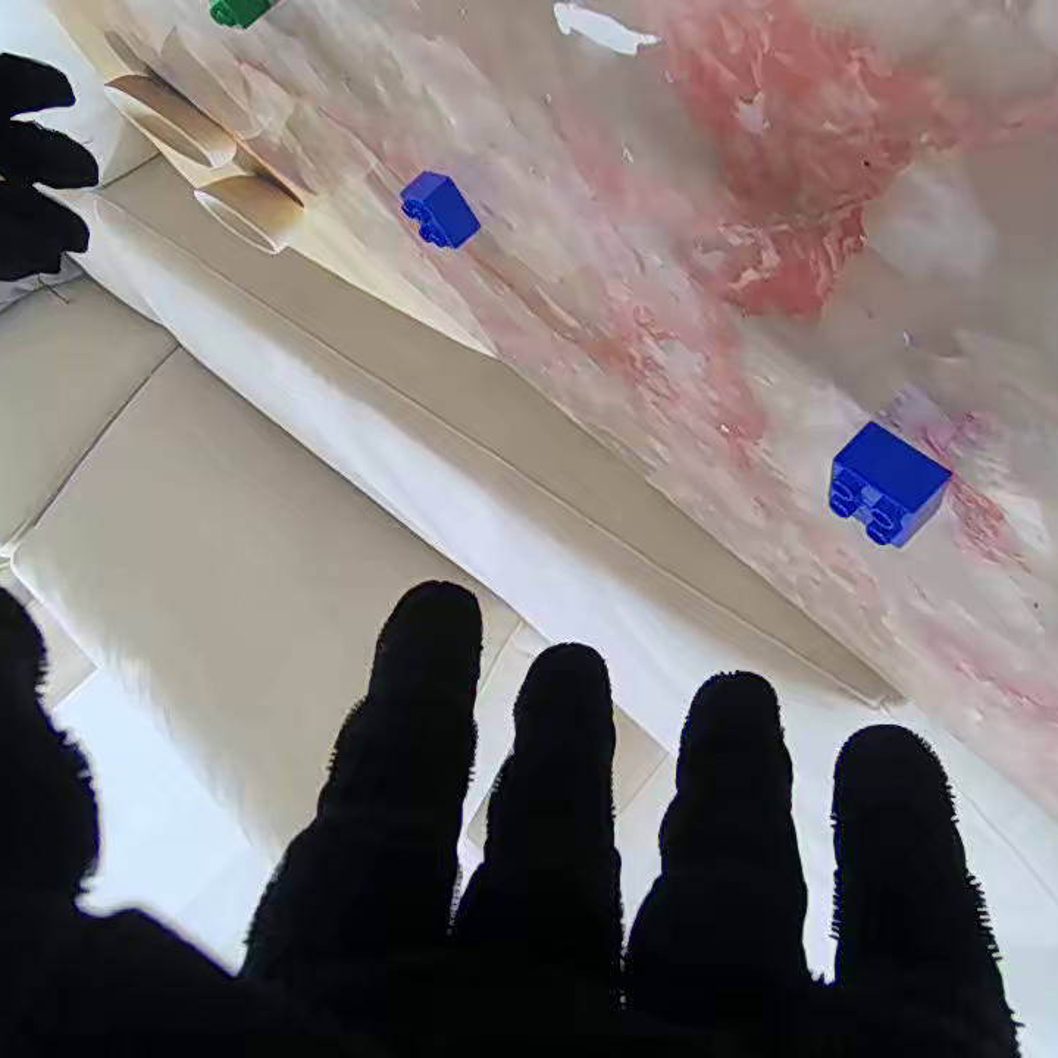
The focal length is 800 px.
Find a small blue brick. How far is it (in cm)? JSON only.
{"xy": [888, 479], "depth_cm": 25.9}
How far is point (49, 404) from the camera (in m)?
0.686
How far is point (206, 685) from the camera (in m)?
0.585
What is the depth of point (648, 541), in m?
0.513
